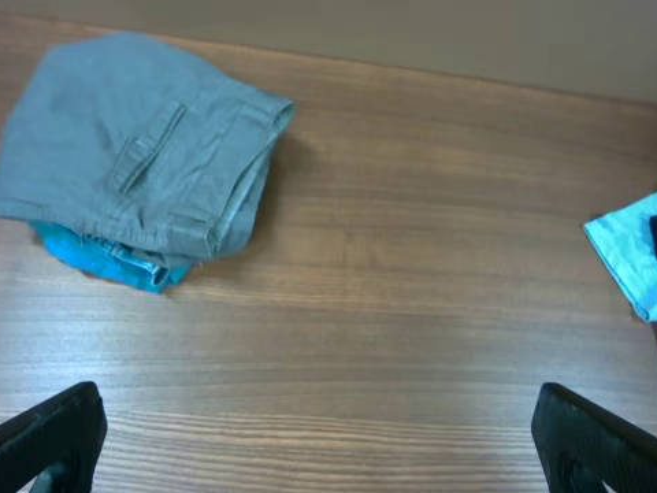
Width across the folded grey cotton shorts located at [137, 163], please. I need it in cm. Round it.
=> 26
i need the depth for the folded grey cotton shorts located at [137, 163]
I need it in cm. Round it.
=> 46
